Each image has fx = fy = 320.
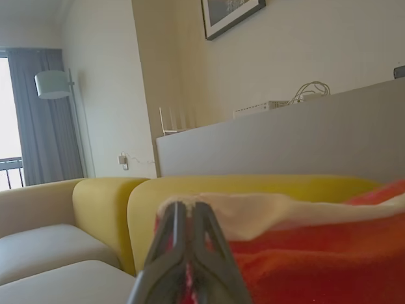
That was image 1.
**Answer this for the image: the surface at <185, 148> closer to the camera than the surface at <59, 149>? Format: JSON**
{"answer": true}

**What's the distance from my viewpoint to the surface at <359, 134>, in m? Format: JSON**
{"answer_m": 0.85}

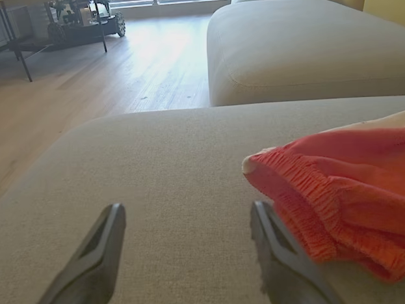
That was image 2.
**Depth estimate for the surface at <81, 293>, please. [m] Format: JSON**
{"answer_m": 0.07}

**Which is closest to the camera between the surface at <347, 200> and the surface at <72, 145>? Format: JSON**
{"answer": "surface at <347, 200>"}

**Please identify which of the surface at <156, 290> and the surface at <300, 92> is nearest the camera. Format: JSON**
{"answer": "surface at <156, 290>"}

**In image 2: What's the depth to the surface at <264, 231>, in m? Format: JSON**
{"answer_m": 0.09}

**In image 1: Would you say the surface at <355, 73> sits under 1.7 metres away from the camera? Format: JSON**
{"answer": true}

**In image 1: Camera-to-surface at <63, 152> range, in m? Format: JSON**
{"answer_m": 3.49}

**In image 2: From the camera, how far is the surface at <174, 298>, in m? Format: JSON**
{"answer_m": 0.21}

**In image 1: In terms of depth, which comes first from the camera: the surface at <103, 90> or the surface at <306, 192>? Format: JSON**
{"answer": "surface at <306, 192>"}

